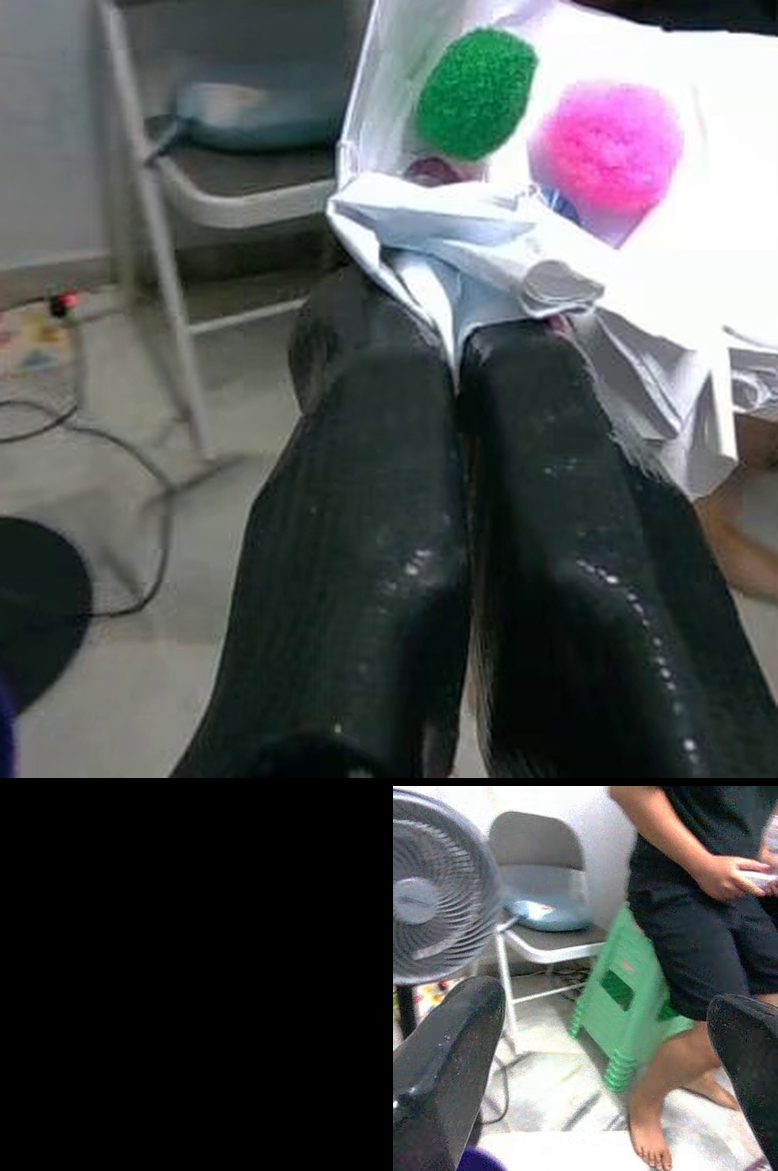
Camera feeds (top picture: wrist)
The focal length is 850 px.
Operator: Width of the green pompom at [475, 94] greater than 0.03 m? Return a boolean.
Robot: false
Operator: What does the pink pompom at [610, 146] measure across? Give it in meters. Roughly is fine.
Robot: Close to 0.02 m.
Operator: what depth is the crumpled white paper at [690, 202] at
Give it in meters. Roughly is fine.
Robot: That's 0.12 m.
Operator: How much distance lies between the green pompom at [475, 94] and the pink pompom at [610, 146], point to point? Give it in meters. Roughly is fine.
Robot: Around 0.02 m.
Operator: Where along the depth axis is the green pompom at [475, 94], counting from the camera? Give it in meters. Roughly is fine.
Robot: Maybe 0.11 m.
